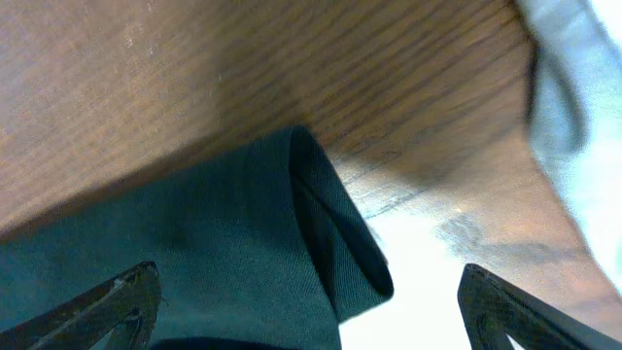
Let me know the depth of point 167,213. 13.0 cm.
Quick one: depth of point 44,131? 14.2 cm.
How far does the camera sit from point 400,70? 11.6 cm.
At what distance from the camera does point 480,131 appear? 11.7 cm.
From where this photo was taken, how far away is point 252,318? 13.3 cm.
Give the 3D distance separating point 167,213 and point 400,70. 10.8 cm.
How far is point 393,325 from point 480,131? 9.1 cm.
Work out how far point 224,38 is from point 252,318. 11.5 cm.
